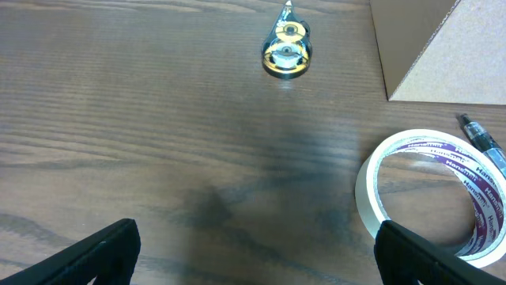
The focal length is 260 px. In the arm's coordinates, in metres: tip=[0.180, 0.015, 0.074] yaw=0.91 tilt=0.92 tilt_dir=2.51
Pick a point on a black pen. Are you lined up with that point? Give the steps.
Black pen: at (484, 142)
Spot straight below the gripper: (258, 250)
Offset right in the picture ~ 0.171 m
Offset up in the picture ~ 0.076 m
Picture right, in the arm's axes = (cos(yaw), sin(yaw)) = (cos(0.91), sin(0.91)) = (0.614, 0.790)
Picture up, in the arm's axes = (-sin(yaw), cos(yaw)) = (-0.790, 0.614)
Move = offset right * picture right + offset up * picture up = 0.171 * (0.614, 0.790) + 0.076 * (-0.790, 0.614) = (0.045, 0.182) m
Goal = tip + move = (0.180, 0.015) + (0.045, 0.182) = (0.225, 0.197) m
Distance to move = sqrt(0.045**2 + 0.182**2) = 0.187 m
Lined up (within 0.02 m)? 0.187 >= 0.02, so no
